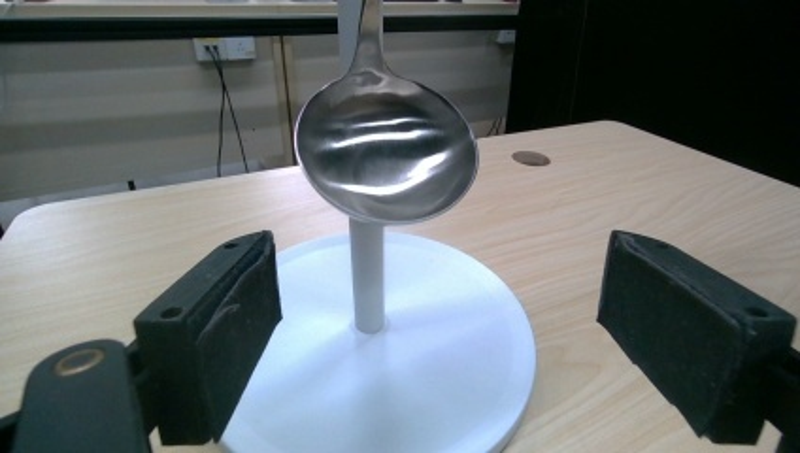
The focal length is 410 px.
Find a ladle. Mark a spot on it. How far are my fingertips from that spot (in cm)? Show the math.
Where the fingertips would meet: at (435, 253), depth ≈ 11.4 cm
Ladle: at (383, 140), depth ≈ 15.1 cm
Ahead = object depth - fingertip depth = 15.1 - 11.4 = 3.7 cm
Right of the fingertips ≈ -1.6 cm
Down from the fingertips ≈ -3.9 cm
Total distance = sqrt(ahead^2 + right^2 + down^2) = sqrt(3.7^2 + (-1.6)^2 + (-3.9)^2) = 5.6 cm
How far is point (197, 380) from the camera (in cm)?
6.5
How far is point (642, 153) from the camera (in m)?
0.562
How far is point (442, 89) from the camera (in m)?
1.738
